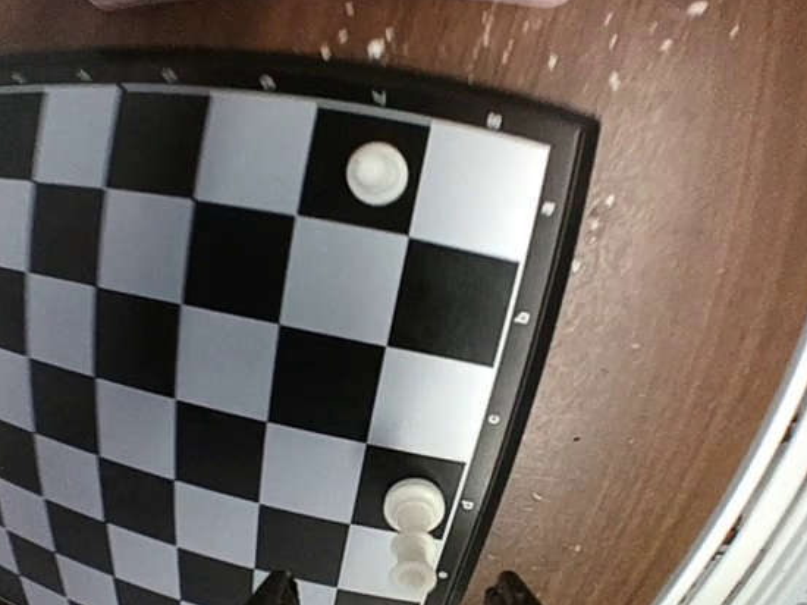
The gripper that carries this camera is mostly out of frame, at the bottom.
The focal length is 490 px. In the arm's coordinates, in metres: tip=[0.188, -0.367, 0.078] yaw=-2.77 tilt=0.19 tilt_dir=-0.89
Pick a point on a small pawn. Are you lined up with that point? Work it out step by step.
Small pawn: at (414, 505)
Where the gripper would land: (404, 466)
Gap right in the image ≈ 0.003 m
Gap up in the image ≈ -0.012 m
Image right, in the arm's axes = (cos(yaw), sin(yaw)) = (cos(-2.77), sin(-2.77)) = (-0.932, -0.363)
Image up, in the arm's axes = (-sin(yaw), cos(yaw)) = (0.363, -0.932)
Move = gap right × image right + gap up × image up = 0.003 × (-0.932, -0.363) + (-0.012) × (0.363, -0.932) = (-0.007, 0.010) m
New position = tip + move = (0.188, -0.367) + (-0.007, 0.010) = (0.181, -0.357) m
Length of the move = √((-0.007)² + 0.010²) = 0.012 m
Lined up (within 0.02 m)? 0.012 < 0.02, so yes
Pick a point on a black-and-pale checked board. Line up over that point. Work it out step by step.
Black-and-pale checked board: at (184, 356)
Where the gripper would land: (404, 466)
Gap right in the image ≈ -0.068 m
Gap up in the image ≈ 0.034 m
Image right, in the arm's axes = (cos(yaw), sin(yaw)) = (cos(-2.77), sin(-2.77)) = (-0.932, -0.363)
Image up, in the arm's axes = (-sin(yaw), cos(yaw)) = (0.363, -0.932)
Move = gap right × image right + gap up × image up = -0.068 × (-0.932, -0.363) + 0.034 × (0.363, -0.932) = (0.076, -0.007) m
New position = tip + move = (0.188, -0.367) + (0.076, -0.007) = (0.264, -0.374) m
Length of the move = √(0.076² + (-0.007)²) = 0.076 m
Lined up before the move (within 0.02 m)? 0.076 ≥ 0.02, so no
